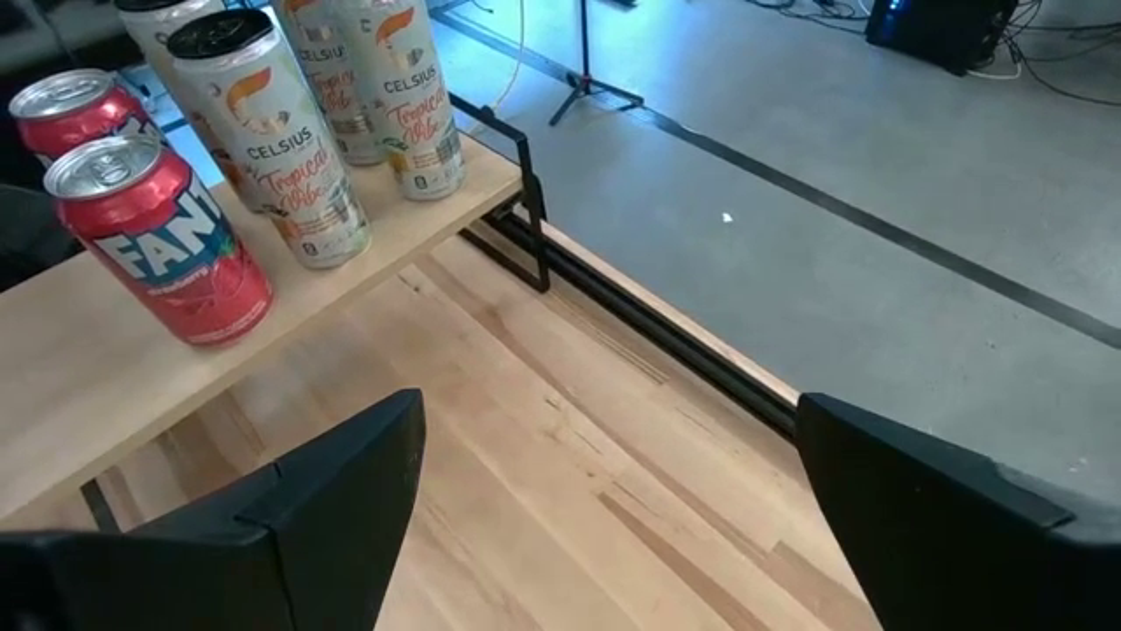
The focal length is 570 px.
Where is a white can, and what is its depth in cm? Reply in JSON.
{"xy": [387, 28], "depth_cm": 33.8}
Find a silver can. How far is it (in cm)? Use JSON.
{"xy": [337, 76], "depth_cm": 41.4}
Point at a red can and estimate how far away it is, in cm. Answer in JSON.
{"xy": [72, 107], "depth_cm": 32.6}
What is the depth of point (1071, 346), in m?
1.484
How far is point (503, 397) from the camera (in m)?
0.499
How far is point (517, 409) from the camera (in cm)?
49.0
